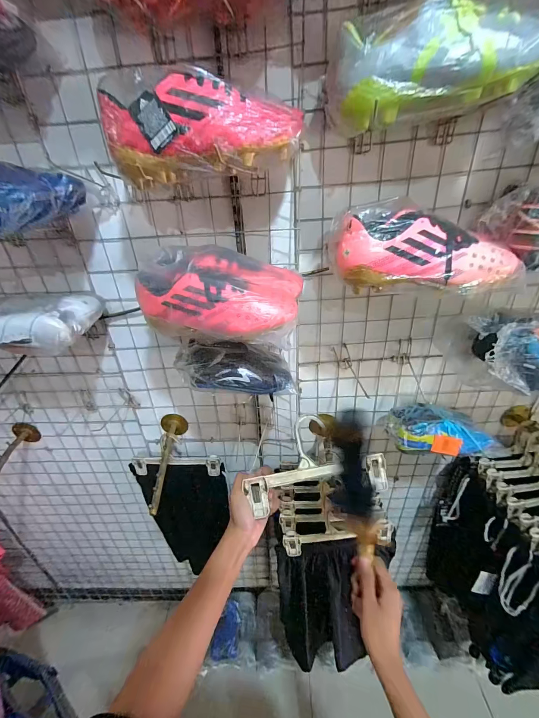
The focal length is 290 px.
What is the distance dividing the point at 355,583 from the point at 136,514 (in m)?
0.852

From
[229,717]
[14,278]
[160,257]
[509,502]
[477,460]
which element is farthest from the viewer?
[229,717]

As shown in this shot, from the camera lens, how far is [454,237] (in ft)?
1.390

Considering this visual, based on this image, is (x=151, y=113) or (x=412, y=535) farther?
(x=412, y=535)

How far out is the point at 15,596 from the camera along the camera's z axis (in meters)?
0.951

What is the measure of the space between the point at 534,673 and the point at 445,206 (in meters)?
1.063

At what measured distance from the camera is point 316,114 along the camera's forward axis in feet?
1.617

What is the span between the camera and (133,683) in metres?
0.300

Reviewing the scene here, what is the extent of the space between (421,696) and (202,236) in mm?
1559

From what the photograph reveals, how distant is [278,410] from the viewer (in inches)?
30.38

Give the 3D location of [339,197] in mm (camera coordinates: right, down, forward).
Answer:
(124, -287, 549)

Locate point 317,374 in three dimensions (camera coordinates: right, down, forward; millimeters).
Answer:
(115, 44, 721)

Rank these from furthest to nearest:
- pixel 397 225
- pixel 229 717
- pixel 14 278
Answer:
1. pixel 229 717
2. pixel 14 278
3. pixel 397 225

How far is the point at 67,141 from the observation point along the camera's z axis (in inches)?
20.15

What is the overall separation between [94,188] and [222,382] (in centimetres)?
41.3

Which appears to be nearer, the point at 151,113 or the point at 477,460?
the point at 151,113

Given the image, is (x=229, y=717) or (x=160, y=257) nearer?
(x=160, y=257)

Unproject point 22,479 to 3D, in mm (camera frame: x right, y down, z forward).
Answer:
(-817, 402, 916)

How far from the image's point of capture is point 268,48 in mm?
450

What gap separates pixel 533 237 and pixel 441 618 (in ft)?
4.380

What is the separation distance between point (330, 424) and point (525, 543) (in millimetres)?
471

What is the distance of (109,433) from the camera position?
0.814 meters

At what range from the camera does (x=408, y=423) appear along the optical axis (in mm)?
649
